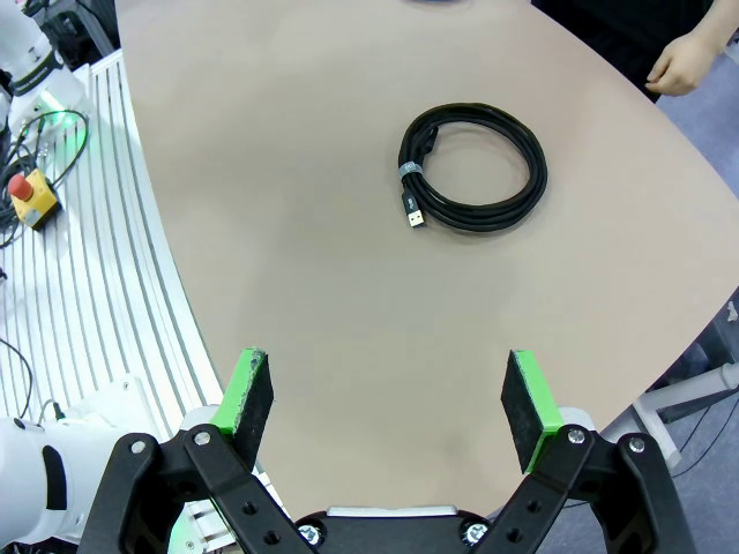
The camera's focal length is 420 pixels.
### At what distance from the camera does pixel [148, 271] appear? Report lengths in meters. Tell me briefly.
The estimated depth of pixel [148, 271] from the camera is 0.530 metres.

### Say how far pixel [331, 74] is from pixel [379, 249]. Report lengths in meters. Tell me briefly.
Pixel [379, 249] lies at a distance from pixel [331, 74] of about 0.245 metres.

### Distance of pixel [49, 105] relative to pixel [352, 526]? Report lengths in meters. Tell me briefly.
The direct distance between pixel [352, 526] and pixel [49, 105] works out to 0.974 metres.

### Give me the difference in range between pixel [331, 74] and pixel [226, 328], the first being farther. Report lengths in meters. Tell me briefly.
The depth of pixel [331, 74] exceeds that of pixel [226, 328] by 0.110 metres.

